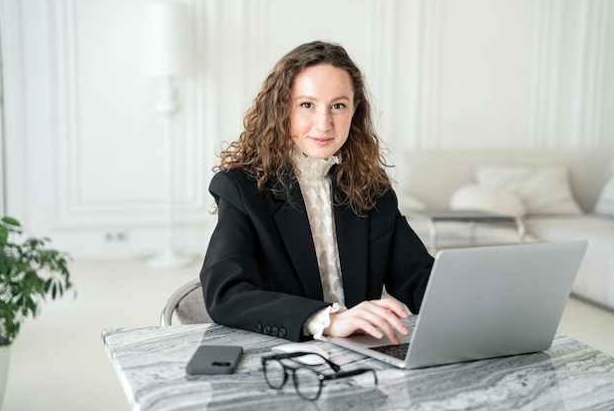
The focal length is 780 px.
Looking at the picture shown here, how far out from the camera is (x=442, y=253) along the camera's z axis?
44.3 inches

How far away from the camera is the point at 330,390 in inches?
45.4

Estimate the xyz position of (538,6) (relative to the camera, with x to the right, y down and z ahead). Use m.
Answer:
(1.82, -1.57, 6.11)

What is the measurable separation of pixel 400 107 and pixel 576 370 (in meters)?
4.76

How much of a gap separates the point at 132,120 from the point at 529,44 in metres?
3.14

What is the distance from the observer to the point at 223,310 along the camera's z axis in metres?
1.47

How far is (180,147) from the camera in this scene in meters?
5.56

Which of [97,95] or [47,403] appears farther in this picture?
[97,95]

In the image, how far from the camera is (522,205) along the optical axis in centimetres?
522

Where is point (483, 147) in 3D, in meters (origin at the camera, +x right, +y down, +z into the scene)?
(1.41, -0.46, 6.17)

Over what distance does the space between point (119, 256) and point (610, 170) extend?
364cm

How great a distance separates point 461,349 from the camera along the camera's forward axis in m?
1.28

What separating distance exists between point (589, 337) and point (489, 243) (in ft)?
3.91

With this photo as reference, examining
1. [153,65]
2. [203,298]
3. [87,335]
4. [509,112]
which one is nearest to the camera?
[203,298]

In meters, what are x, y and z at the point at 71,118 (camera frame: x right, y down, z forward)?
(-1.61, -0.59, 5.30)

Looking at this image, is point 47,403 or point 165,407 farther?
point 47,403

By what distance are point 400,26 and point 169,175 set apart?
207 cm

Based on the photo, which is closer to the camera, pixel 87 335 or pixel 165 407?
pixel 165 407

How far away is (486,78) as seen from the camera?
609 centimetres

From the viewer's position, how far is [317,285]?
1.75m

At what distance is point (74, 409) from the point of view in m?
2.77

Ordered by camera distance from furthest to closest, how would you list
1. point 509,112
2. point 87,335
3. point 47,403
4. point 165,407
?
point 509,112 → point 87,335 → point 47,403 → point 165,407

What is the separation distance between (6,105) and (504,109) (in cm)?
371
